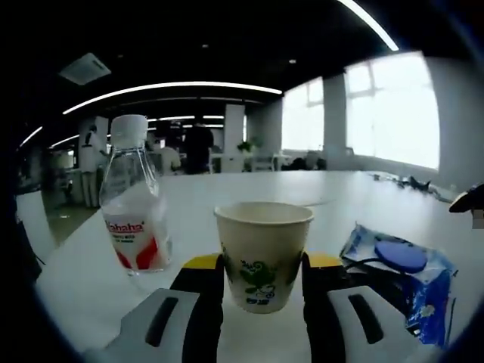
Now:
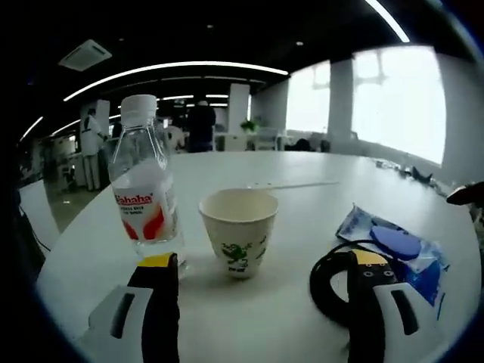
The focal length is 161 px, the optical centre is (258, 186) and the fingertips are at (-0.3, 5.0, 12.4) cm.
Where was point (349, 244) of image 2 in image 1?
[355, 264]
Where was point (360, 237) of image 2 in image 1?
[365, 255]
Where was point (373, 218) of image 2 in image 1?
[377, 235]
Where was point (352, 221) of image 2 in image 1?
[356, 240]
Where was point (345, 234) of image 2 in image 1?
[350, 254]
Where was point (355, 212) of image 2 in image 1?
[357, 231]
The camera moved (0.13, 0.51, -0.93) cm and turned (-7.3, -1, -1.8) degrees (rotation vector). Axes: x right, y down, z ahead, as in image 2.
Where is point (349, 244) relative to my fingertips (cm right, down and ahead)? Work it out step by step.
Same point in image 1: (355, 264)
Lens distortion: too large to triangulate
Depth by eye ≈ 17.0 cm
Right of the camera ≈ 11.5 cm
Down from the camera ≈ 7.3 cm
From the fingertips = (right, down, depth) − fingertips = (11.5, 7.3, 17.0) − (-0.3, 5.0, 12.4) = (11.8, 2.3, 4.6) cm
If I closed now, would that point be between the fingertips? no
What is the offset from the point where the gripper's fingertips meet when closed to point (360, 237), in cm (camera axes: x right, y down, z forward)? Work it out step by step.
Same point in image 1: (365, 255)
Lens distortion: too large to triangulate
Depth by eye ≈ 20.7 cm
Right of the camera ≈ 16.1 cm
Down from the camera ≈ 8.0 cm
From the fingertips = (right, down, depth) − fingertips = (16.1, 8.0, 20.7) − (-0.3, 5.0, 12.4) = (16.4, 3.0, 8.3) cm
If I closed now, would that point be between the fingertips? no
